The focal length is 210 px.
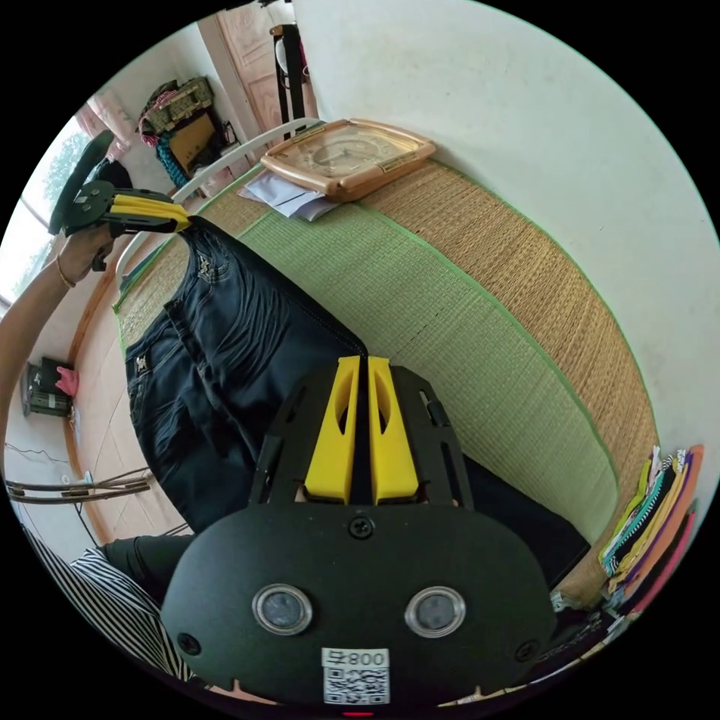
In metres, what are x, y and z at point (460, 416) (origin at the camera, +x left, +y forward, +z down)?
(-0.190, 0.365, 0.106)

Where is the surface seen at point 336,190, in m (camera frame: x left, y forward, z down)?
(0.061, 0.430, -0.422)

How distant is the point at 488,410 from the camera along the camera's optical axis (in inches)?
14.22

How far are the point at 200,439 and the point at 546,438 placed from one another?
2.429ft

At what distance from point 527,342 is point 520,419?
168 millimetres

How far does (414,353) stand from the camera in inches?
15.61

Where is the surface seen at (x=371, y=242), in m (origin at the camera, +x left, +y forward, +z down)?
(-0.027, 0.456, -0.277)

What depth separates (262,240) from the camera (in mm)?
493

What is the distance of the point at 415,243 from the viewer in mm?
442

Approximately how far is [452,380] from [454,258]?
28.5 cm

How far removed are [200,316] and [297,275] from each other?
0.26 meters

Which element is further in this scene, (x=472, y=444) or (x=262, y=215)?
(x=262, y=215)

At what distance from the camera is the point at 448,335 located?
1.303 feet

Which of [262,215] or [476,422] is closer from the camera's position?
[476,422]

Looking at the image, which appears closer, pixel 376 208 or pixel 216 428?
pixel 216 428

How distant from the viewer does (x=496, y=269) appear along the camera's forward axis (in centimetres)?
41.6

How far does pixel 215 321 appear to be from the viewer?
42.0 cm

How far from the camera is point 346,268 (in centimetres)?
44.8

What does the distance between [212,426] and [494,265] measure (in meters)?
0.72

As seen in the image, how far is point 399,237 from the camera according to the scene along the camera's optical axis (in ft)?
1.48

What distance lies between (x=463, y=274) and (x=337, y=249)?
29.7 centimetres
